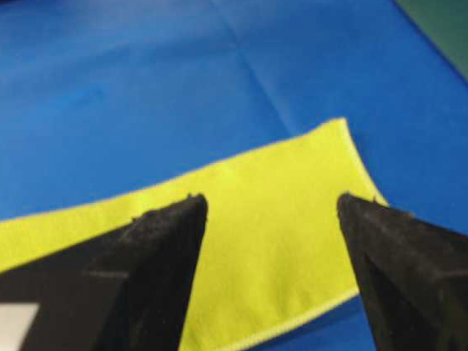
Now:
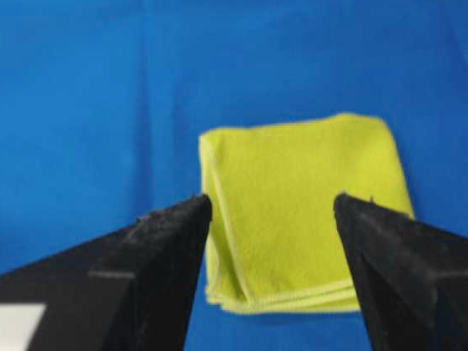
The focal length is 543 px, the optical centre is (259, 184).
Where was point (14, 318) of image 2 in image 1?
on the gripper
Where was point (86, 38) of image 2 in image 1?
out of view
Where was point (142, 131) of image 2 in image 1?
out of view
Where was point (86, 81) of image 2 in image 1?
out of view
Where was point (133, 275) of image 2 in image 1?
on the gripper
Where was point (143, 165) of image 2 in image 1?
out of view
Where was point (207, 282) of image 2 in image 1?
out of view
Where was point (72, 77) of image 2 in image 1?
out of view
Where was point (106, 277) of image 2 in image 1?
on the gripper
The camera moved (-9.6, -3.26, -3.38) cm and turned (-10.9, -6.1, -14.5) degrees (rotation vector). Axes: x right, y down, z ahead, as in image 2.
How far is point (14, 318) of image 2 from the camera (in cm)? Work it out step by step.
In image 1: it moves with the camera, so can't triangulate
Depth ~ 7.8 cm
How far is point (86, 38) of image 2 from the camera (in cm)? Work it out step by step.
In image 1: out of view, so can't triangulate
Depth ~ 50.4 cm
